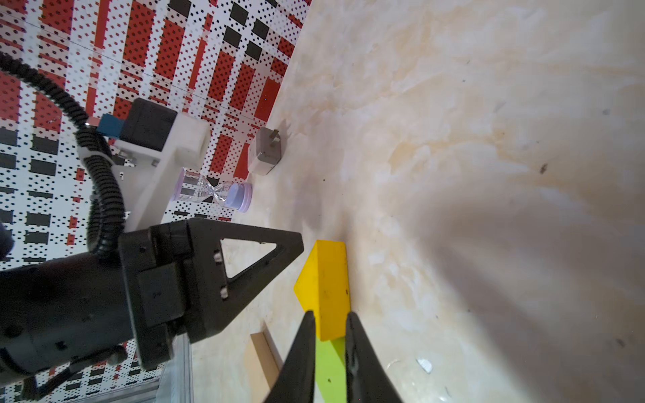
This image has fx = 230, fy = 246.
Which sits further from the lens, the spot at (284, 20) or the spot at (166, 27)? The spot at (284, 20), by depth.
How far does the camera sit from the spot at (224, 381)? It's roughly 29.5 cm from the lens.
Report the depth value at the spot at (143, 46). Approximately 29.6 cm.
